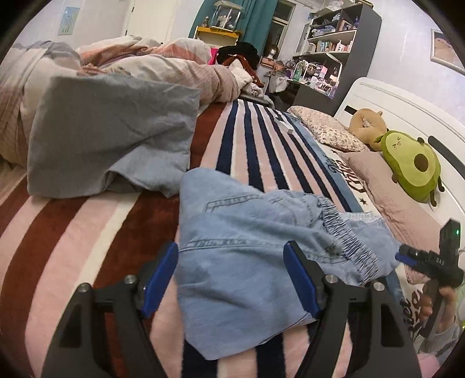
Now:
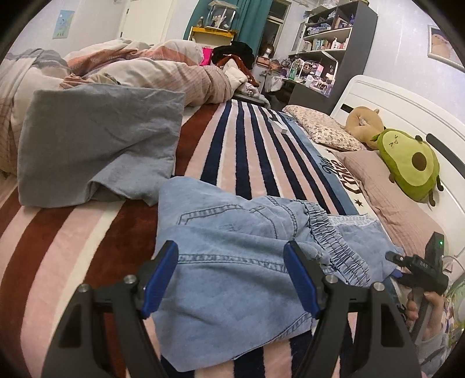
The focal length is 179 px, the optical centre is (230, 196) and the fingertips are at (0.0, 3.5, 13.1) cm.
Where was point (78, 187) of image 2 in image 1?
[92, 178]
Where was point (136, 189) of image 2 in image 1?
[154, 180]
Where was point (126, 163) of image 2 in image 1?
[142, 155]
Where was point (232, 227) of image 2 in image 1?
[256, 215]
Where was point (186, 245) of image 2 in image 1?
[216, 231]
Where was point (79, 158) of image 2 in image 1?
[94, 149]
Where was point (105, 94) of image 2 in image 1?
[124, 85]
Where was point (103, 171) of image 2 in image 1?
[120, 162]
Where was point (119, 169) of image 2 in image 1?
[136, 161]
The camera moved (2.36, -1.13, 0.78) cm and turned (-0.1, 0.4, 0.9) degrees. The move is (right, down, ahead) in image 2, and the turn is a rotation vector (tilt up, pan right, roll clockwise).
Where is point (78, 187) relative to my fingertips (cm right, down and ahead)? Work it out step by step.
Same point in image 1: (92, 178)
Lens distortion: too large to triangulate
Estimated depth ≈ 19.4 cm
Right of the camera ≈ -22.6 cm
Down from the camera ≈ -1.3 cm
From the fingertips = (right, down, depth) - fingertips = (-22.6, -1.3, 19.4) - (0.0, 3.5, 13.1) = (-22.6, -4.8, 6.3) cm
Would closing now pinch that exact spot? no
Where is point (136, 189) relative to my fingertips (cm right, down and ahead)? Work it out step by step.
Same point in image 1: (154, 180)
Lens distortion: too large to triangulate
Estimated depth ≈ 23.1 cm
Right of the camera ≈ -13.5 cm
Down from the camera ≈ -1.0 cm
From the fingertips = (right, down, depth) - fingertips = (-13.5, -1.0, 23.1) - (0.0, 3.5, 13.1) = (-13.5, -4.5, 10.0) cm
Would closing now pinch that exact spot? no
